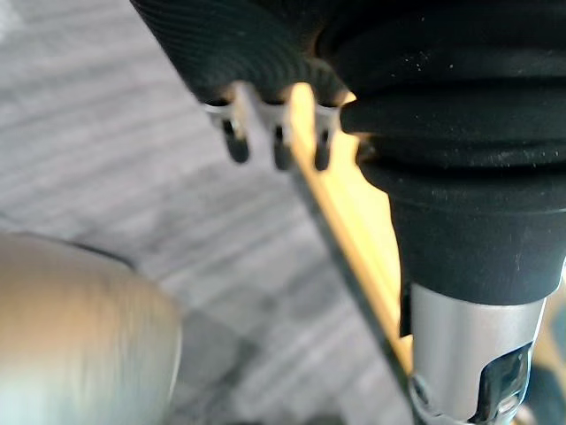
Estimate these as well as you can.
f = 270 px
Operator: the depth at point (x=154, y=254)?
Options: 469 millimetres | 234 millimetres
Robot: 469 millimetres
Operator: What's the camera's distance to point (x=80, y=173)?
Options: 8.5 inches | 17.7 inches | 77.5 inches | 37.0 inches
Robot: 17.7 inches
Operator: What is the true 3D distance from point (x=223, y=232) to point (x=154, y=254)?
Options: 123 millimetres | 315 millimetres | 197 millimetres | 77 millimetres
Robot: 123 millimetres
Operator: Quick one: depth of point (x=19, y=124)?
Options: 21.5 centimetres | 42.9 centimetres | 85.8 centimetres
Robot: 42.9 centimetres
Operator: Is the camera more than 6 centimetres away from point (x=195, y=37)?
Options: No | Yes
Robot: Yes
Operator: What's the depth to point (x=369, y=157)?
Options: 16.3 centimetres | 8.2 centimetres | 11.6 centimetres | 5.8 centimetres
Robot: 8.2 centimetres
